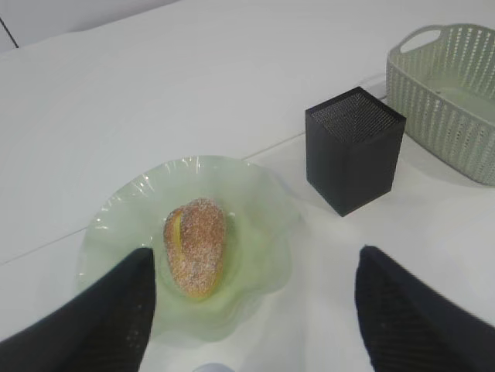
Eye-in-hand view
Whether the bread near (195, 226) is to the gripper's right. no
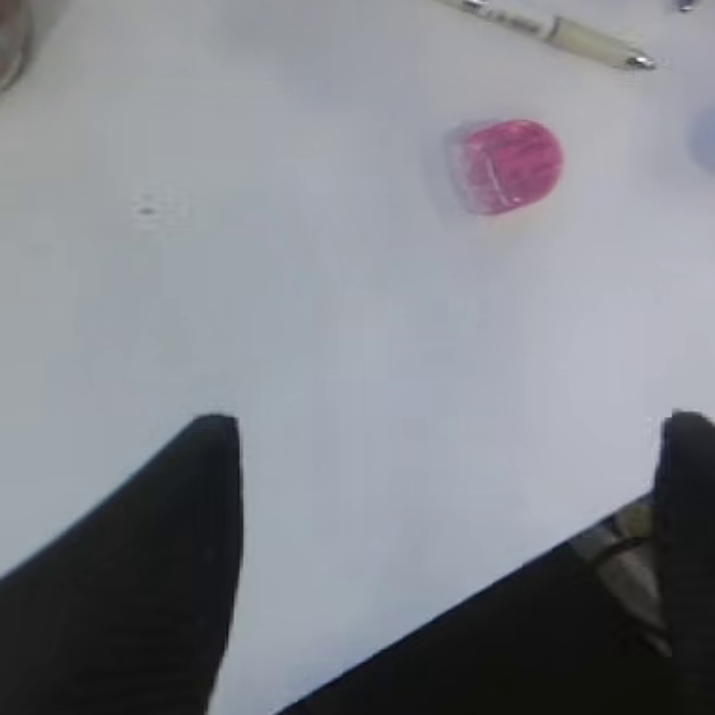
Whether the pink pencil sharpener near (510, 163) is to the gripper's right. yes
